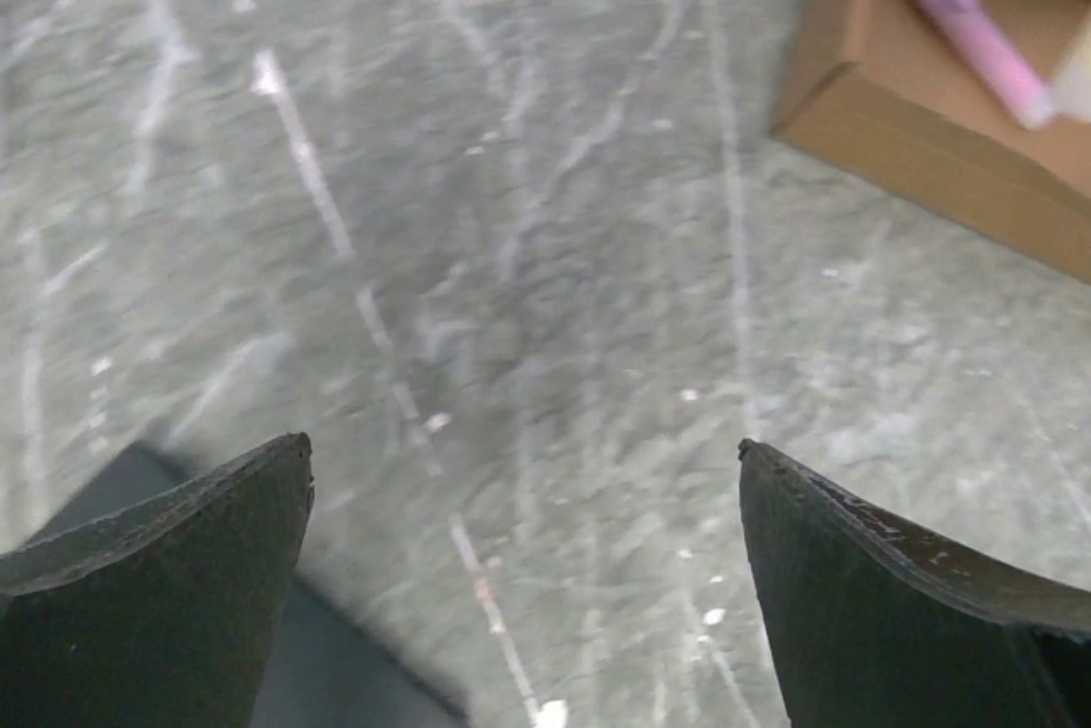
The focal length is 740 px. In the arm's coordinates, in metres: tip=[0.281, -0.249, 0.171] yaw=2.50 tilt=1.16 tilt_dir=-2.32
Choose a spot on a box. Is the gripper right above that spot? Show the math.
Box: at (1023, 187)
Where the gripper would land: (441, 505)
Gap right in the picture ≈ 0.257 m
Gap up in the picture ≈ 0.150 m
Picture right, in the arm's axes = (cos(yaw), sin(yaw)) = (cos(2.50), sin(2.50)) = (-0.801, 0.598)
Picture up, in the arm's axes = (-sin(yaw), cos(yaw)) = (-0.598, -0.801)
Move = gap right × picture right + gap up × picture up = 0.257 × (-0.801, 0.598) + 0.150 × (-0.598, -0.801) = (-0.296, 0.034) m
New position = tip + move = (0.281, -0.249) + (-0.296, 0.034) = (-0.015, -0.215) m
Length of the move = √((-0.296)² + 0.034²) = 0.298 m
Lined up (within 0.02 m)? 0.298 ≥ 0.02, so no
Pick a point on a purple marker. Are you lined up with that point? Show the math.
Purple marker: at (949, 0)
Where the gripper would land: (441, 505)
Gap right in the picture ≈ 0.251 m
Gap up in the picture ≈ 0.270 m
Picture right, in the arm's axes = (cos(yaw), sin(yaw)) = (cos(2.50), sin(2.50)) = (-0.801, 0.598)
Picture up, in the arm's axes = (-sin(yaw), cos(yaw)) = (-0.598, -0.801)
Move = gap right × picture right + gap up × picture up = 0.251 × (-0.801, 0.598) + 0.270 × (-0.598, -0.801) = (-0.363, -0.066) m
New position = tip + move = (0.281, -0.249) + (-0.363, -0.066) = (-0.082, -0.315) m
Length of the move = √((-0.363)² + (-0.066)²) = 0.369 m
Lined up (within 0.02 m)? 0.369 ≥ 0.02, so no
